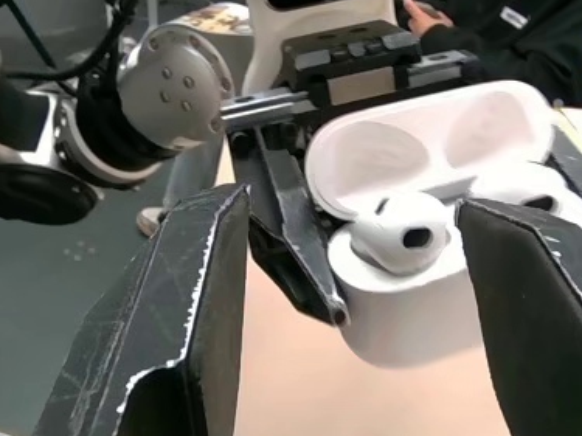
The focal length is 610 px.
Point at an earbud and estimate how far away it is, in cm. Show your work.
Pixel: (399, 230)
Opposite edges: (383, 202), (423, 269)
Span in the image = √((423 - 383)² + (269 - 202)²) = 78 px
Actual span ≈ 1.6 cm
Distance = focal length × actual span / span in the image = 610 × 1.6 / 78 = 12.5 cm
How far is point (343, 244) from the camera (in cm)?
13.0
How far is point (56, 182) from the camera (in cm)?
32.6
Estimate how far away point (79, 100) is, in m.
0.32
